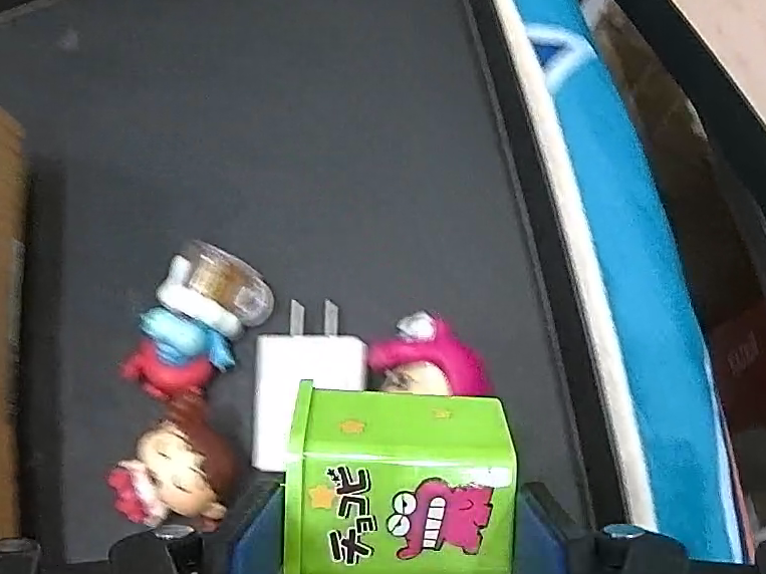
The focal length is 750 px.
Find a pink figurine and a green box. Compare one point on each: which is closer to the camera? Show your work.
Pink figurine: at (421, 360), depth ~ 24.8 cm
Green box: at (399, 488), depth ~ 12.9 cm
Depths: 12.9 < 24.8
Answer: green box
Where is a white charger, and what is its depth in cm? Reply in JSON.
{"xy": [331, 360], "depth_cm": 26.2}
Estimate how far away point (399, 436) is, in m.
0.134
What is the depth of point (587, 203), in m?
0.291
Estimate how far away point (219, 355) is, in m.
0.272
